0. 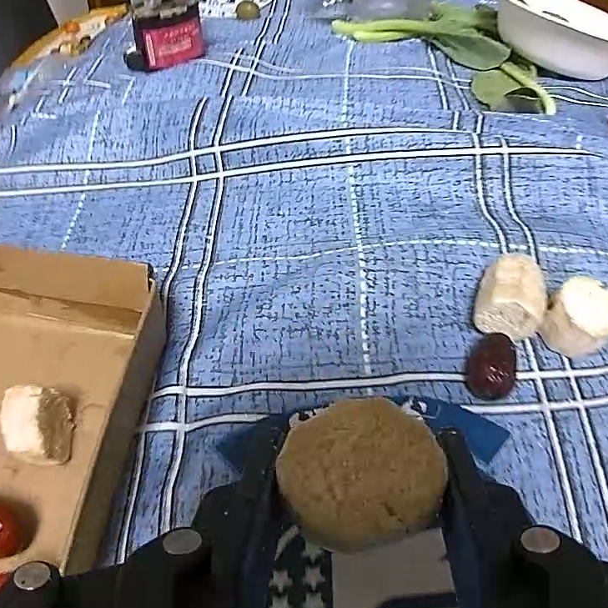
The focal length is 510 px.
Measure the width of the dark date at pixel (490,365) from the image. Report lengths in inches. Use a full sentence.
To fit around the dark date at pixel (490,365), the fingers should spread 0.8 in.
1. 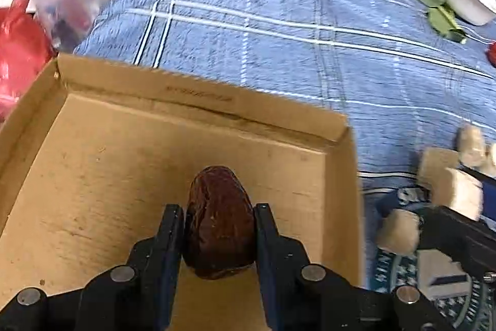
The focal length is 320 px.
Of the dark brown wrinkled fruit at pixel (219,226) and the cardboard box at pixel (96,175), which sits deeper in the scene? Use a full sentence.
From the camera's viewpoint, the farther of the dark brown wrinkled fruit at pixel (219,226) and the cardboard box at pixel (96,175) is the cardboard box.
